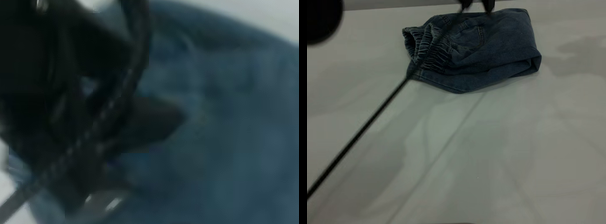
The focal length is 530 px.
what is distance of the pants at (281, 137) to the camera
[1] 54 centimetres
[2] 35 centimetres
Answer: 2
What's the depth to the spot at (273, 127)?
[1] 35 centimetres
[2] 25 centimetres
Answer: 1
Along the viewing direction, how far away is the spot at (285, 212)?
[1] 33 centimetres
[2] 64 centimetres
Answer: 1
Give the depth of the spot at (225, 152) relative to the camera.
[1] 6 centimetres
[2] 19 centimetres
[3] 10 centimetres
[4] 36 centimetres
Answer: 4
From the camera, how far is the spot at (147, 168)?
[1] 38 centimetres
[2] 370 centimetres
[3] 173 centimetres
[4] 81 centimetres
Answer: 1
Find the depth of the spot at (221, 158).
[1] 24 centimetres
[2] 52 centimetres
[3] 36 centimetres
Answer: 3
